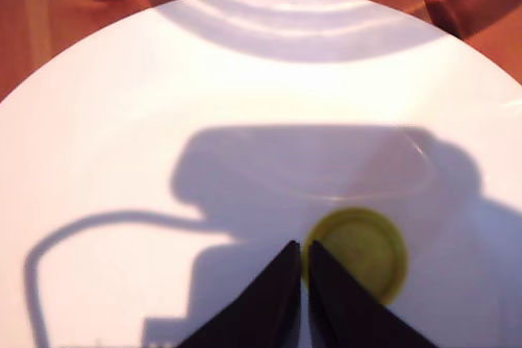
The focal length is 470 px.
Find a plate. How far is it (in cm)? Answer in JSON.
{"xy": [113, 165], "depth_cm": 15.6}
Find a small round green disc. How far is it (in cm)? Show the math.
Location: (357, 253)
Edges: (307, 237), (407, 266)
Span in pixels = √((407 - 307)² + (266 - 237)²) = 104 px
True span ≈ 3.1 cm
Distance = focal length × true span / span in pixels = 470 × 3.1 / 104 = 14.0 cm
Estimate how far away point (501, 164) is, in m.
0.142
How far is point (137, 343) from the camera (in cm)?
14.0
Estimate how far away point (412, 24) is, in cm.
15.5
